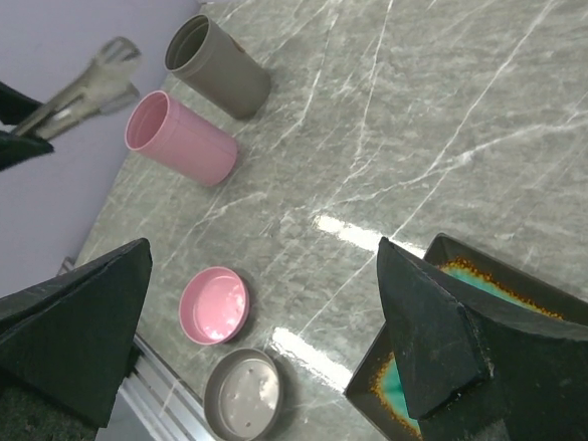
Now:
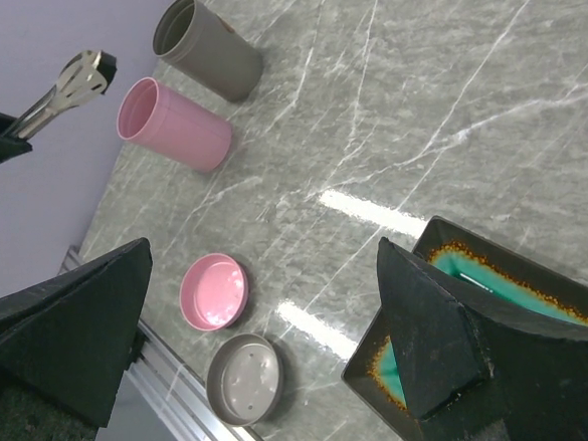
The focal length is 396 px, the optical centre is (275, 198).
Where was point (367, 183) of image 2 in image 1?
[372, 201]
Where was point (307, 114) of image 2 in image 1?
[313, 132]
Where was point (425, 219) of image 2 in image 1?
[430, 237]
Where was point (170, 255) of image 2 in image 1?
[169, 268]
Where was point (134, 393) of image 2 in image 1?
[126, 409]
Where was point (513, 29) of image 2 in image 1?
[515, 58]
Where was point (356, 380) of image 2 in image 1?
[358, 397]
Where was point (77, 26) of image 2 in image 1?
[89, 41]
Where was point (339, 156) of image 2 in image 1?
[344, 174]
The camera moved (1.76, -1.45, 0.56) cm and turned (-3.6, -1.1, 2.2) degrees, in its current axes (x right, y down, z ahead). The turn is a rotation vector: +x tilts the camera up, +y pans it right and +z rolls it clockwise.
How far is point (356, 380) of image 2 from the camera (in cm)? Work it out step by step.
Same point in image 1: (358, 397)
Lens distortion: small
Corrected for the turn = (358, 397) rotated by (3.6, 1.1, -2.2) degrees = (370, 364)
Disparity in y = 364 - 380 = -16 px
Pixels from centre = 364 - 198 = 166 px
Depth = (focal length * move down - pixels from centre * move ahead) / disparity = (396 * (-1.45) - 166 * 0.56) / (-16) = (-574.2 - 92.96) / (-16) = -667.16 / (-16) = 41.7 cm
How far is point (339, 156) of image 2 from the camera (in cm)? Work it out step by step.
Same point in image 1: (344, 174)
Lens distortion: small
Corrected for the turn = (344, 174) rotated by (3.6, 1.1, -2.2) degrees = (351, 146)
Disparity in x = 351 - 339 = 12 px
Pixels from centre = 351 - 275 = 76 px
Depth = (focal length * move right - pixels from centre * move ahead) / disparity = (396 * 1.76 - 76 * 0.56) / 12 = (696.96 - 42.56) / 12 = 654.4 / 12 = 54.5 cm
